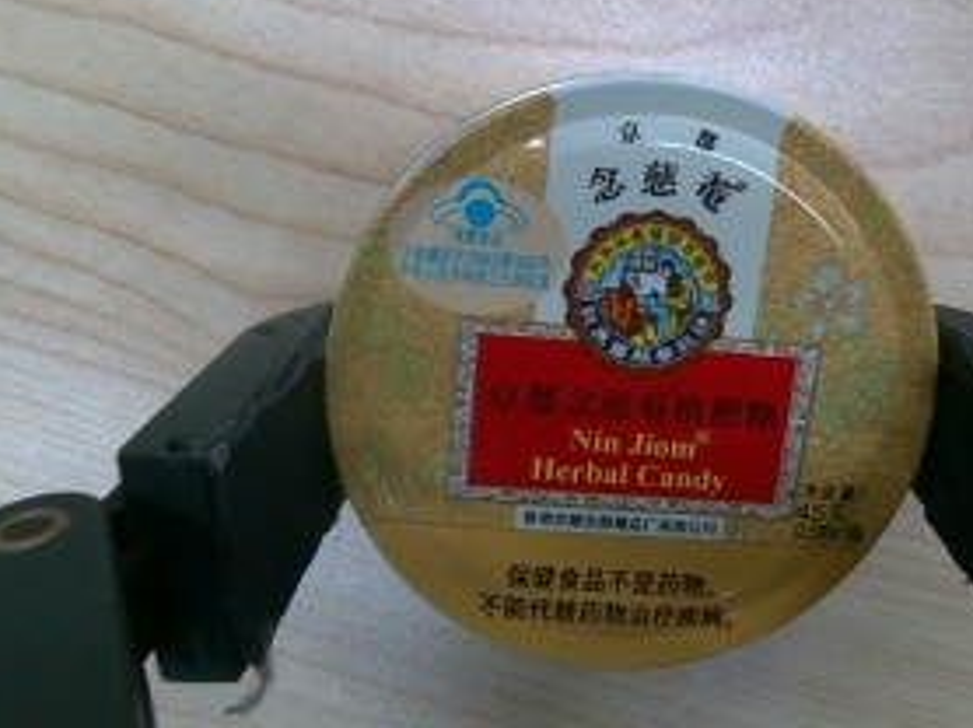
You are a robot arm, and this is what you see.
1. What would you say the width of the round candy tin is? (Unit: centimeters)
The true width of the round candy tin is 6.0 cm.
